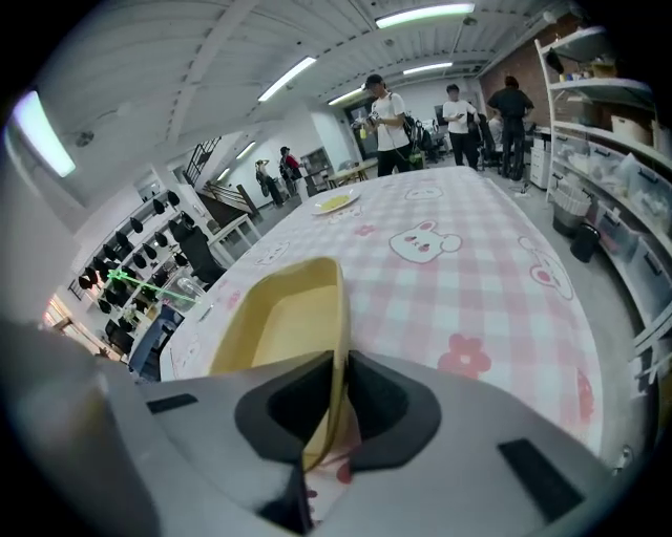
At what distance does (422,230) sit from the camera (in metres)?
0.214

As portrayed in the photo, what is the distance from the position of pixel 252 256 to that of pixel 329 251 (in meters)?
0.270

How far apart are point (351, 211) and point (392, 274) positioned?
9.66 inches

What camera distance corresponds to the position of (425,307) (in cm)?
13.2

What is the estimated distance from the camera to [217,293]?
339 mm

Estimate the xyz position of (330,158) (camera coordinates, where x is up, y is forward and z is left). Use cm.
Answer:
(317.0, 389.3, 26.6)

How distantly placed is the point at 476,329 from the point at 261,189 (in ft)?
19.219

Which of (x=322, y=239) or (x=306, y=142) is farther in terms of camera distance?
(x=306, y=142)

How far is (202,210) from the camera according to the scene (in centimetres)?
341.4

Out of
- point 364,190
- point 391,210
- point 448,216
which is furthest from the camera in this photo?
point 364,190

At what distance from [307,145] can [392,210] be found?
497.0 cm

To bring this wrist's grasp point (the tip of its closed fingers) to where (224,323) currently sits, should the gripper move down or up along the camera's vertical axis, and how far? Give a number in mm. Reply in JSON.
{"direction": "down", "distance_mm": 37}

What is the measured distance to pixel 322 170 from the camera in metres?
4.095

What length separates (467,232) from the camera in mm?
176

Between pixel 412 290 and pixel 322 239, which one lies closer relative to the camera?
pixel 412 290

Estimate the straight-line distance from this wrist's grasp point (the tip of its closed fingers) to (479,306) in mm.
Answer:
130

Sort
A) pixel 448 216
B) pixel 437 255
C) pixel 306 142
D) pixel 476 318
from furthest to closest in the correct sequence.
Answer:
pixel 306 142
pixel 448 216
pixel 437 255
pixel 476 318

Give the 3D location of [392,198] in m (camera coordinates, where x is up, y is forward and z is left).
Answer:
(0.169, 0.338, -0.121)

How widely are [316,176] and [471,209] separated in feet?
16.527

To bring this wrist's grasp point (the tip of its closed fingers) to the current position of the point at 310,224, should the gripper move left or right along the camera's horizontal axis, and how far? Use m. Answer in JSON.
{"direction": "left", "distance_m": 0.070}

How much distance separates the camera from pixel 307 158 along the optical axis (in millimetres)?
3997

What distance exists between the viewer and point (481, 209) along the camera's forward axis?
0.197 meters

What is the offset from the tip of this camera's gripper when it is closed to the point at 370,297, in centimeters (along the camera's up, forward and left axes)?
(2.6, 5.9, -3.9)

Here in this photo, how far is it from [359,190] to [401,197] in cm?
20.1

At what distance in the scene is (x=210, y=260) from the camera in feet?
4.255

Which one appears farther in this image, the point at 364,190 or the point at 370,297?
the point at 364,190

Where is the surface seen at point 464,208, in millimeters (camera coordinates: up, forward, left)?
(107, 215, -209)
